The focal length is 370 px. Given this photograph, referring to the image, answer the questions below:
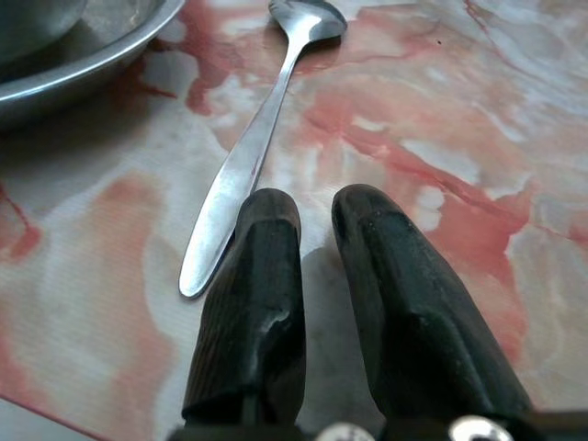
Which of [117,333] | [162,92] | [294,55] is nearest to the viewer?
[117,333]

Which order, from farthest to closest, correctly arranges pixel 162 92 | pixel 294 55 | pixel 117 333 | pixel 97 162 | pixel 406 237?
pixel 294 55, pixel 162 92, pixel 97 162, pixel 117 333, pixel 406 237

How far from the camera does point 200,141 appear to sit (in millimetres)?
131

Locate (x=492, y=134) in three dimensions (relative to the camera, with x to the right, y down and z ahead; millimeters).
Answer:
(91, -38, 170)

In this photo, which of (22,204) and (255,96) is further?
(255,96)

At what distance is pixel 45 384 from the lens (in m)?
0.08

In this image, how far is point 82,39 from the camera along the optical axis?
0.15 m

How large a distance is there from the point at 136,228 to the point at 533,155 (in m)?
0.17

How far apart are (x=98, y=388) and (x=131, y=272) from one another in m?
0.03

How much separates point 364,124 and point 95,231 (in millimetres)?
107

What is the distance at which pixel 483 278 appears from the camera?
121 millimetres

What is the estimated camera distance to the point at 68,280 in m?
0.10

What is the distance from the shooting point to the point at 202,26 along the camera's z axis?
175mm

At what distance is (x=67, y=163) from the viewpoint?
0.11 m

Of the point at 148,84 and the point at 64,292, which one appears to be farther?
the point at 148,84

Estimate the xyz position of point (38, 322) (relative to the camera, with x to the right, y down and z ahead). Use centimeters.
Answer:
(-6.1, 2.5, 8.9)

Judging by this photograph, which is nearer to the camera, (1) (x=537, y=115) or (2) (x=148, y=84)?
(2) (x=148, y=84)

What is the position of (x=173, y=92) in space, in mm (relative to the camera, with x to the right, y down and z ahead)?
(-46, -48, 142)

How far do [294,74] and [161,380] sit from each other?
5.25 inches

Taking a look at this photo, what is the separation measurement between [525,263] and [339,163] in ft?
0.24

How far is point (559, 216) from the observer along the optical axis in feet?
0.47

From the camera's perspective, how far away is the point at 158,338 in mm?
92

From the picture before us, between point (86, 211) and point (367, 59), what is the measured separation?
5.89 inches
